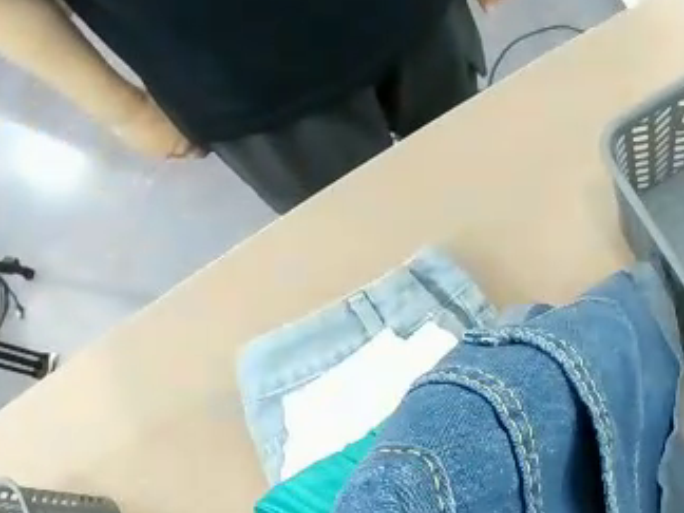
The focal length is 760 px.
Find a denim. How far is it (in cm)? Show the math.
Pixel: (429, 290)
Opposite edges: (248, 423), (458, 266)
Span in the image = √((458 − 248)² + (423 − 266)²) = 262 px
Physical span ≈ 18.7 cm
Distance = focal length × physical span ÷ span in the image = 760 × 18.7 ÷ 262 = 54.2 cm
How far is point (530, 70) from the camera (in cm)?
56.5
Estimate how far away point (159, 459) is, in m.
0.60
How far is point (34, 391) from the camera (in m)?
0.66
